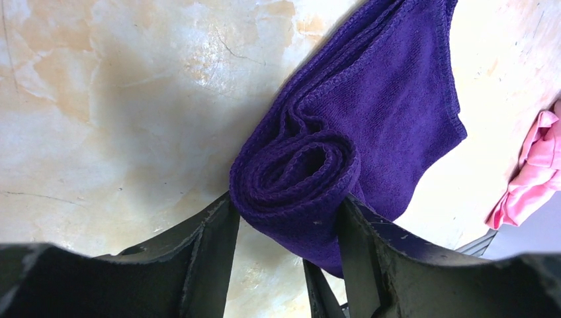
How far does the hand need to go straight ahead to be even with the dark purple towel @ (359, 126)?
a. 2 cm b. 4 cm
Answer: b
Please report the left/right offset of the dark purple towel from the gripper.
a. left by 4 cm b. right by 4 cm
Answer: b
